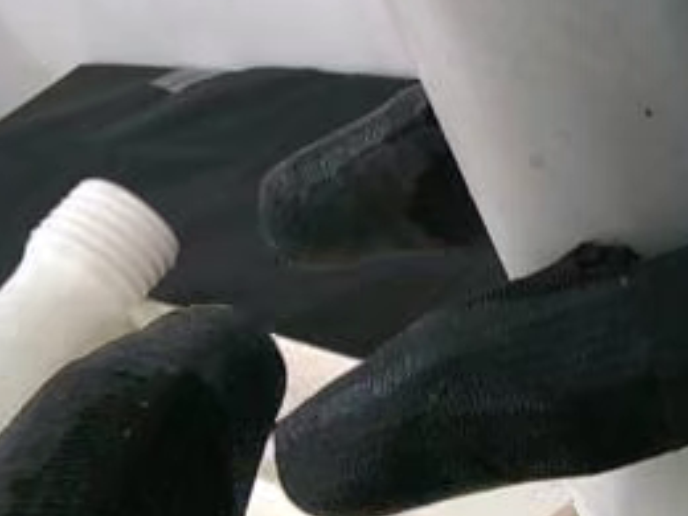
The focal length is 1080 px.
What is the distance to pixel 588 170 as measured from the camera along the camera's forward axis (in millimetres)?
118

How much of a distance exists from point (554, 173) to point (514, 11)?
1.9cm

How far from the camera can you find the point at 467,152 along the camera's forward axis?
12.8 cm

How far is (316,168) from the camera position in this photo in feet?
0.60

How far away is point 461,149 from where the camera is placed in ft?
0.42

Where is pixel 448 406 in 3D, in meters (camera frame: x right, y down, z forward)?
(0.011, 0.016, 0.116)

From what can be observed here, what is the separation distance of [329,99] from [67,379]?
0.65 meters

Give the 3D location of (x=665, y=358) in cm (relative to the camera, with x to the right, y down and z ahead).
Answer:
(3.4, 1.1, 11.0)

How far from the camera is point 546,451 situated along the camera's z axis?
0.377ft

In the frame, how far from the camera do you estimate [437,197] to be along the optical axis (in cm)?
17.3

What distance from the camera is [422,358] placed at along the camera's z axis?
12.0cm

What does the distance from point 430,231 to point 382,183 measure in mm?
12

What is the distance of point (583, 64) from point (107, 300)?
0.28 m

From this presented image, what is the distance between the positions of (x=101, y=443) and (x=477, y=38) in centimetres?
6.1

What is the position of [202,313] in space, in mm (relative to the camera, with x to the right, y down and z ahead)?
(-12, 5, 101)

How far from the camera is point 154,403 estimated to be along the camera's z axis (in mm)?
84

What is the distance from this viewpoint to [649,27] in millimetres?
111
